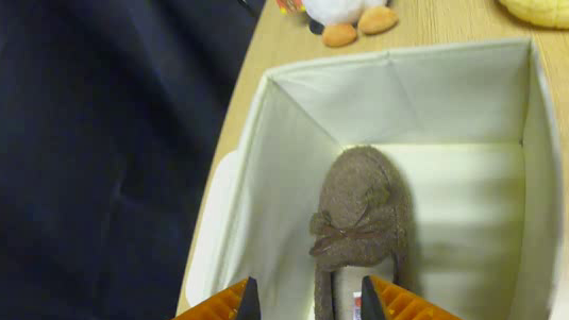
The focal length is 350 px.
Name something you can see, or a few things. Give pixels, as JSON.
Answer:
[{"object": "white fabric storage box", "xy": [539, 170]}]

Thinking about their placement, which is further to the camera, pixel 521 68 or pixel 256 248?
pixel 256 248

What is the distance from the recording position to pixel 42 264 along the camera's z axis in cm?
60.1

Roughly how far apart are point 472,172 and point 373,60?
0.534 feet

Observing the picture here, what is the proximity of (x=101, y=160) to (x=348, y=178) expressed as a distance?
25.10 inches

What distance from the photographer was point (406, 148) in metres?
0.328

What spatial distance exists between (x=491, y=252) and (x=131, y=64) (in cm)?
87.9

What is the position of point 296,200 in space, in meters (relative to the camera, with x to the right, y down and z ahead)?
(0.009, 0.039, 0.289)

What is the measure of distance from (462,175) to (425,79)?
0.130 m

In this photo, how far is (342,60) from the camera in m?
0.224

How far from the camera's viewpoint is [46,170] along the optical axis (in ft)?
2.042

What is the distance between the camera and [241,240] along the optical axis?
0.230m

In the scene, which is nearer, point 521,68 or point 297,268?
point 521,68

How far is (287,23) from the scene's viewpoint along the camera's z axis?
1.774 ft

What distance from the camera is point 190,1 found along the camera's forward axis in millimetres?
763

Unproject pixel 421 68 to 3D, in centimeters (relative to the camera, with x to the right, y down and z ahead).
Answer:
(8.8, -6.7, 20.5)

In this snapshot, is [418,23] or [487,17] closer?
[487,17]

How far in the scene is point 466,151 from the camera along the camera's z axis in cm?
29.4
